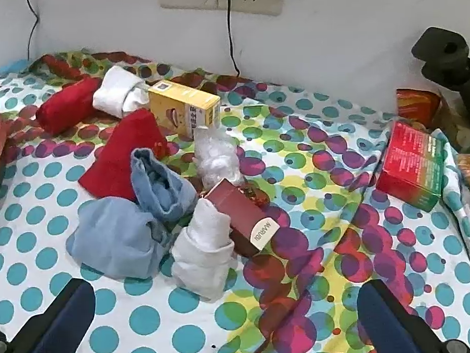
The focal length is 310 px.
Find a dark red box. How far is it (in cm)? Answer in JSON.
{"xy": [244, 216], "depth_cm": 24.5}
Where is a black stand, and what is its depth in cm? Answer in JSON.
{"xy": [453, 70], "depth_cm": 27.8}
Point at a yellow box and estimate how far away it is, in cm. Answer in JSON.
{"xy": [184, 111], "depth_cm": 33.7}
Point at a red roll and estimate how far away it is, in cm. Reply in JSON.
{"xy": [65, 105], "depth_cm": 34.9}
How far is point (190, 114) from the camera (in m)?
0.335
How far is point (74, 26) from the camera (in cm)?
42.6
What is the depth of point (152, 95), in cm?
34.8
